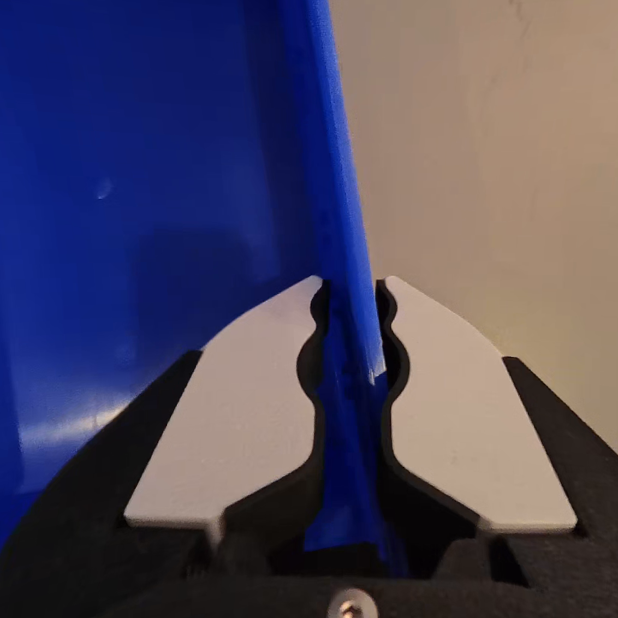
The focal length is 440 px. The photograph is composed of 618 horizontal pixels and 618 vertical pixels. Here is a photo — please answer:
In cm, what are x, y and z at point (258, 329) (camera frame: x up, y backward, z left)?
(-0.5, -10.5, 1.1)

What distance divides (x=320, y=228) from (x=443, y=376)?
0.096m

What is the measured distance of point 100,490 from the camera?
0.070 meters

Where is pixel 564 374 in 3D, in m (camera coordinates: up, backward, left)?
(-0.030, -0.187, -0.117)

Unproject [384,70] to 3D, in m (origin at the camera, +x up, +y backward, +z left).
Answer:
(0.110, -0.200, -0.036)

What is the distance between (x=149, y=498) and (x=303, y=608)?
0.030 metres

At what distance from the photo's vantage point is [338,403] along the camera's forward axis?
0.174 meters

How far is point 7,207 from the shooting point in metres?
0.213

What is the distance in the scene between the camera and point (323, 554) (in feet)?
0.616

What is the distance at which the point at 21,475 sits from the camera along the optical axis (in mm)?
210

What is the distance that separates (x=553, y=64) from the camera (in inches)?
7.56

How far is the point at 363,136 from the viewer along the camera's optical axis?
0.658 feet

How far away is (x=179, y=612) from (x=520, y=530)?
0.149 ft

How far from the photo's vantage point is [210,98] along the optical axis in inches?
8.11

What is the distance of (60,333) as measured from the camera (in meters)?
0.210
